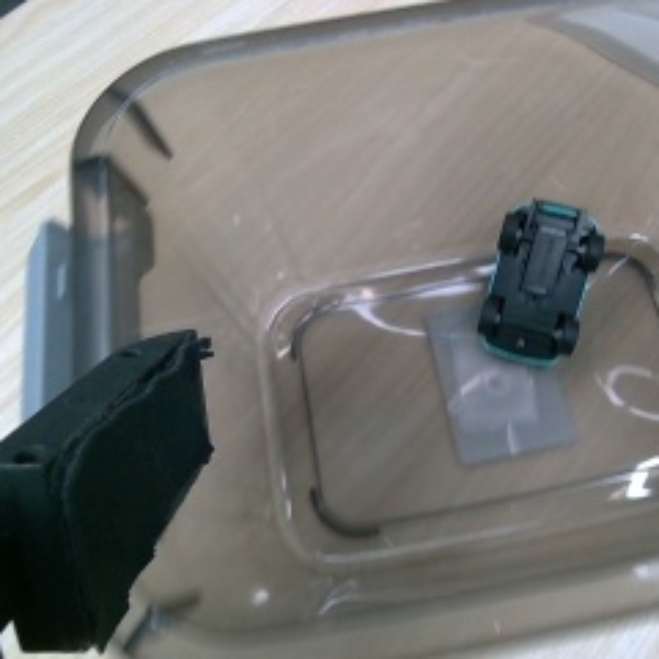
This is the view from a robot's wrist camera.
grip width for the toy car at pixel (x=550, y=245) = 4 cm
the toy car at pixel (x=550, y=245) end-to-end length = 7 cm
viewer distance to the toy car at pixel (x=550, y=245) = 25 cm
